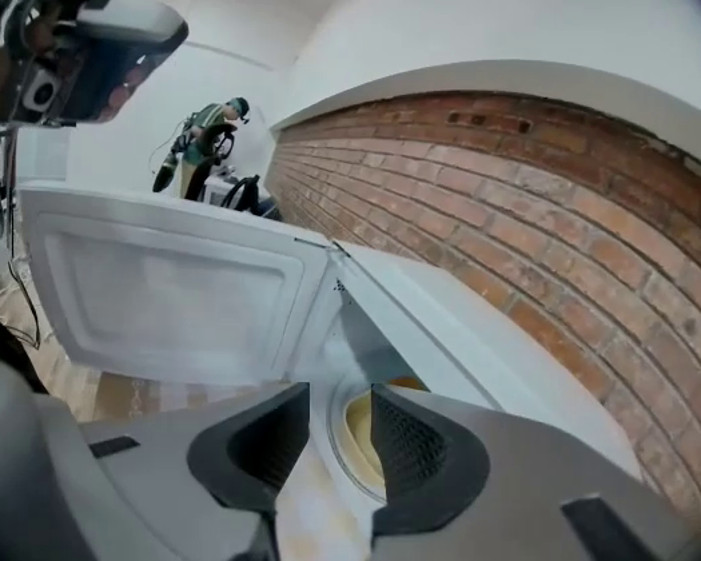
Which one is less deep in the scene, point (430, 219) or the door seen at (162, 295)? Answer: The door seen at (162, 295)
Estimate how far from the lens point (498, 290) is. Answer: 13.6 in
Give the 3D distance separating the door seen at (162, 295) and point (498, 290). Answer: 20.3 in
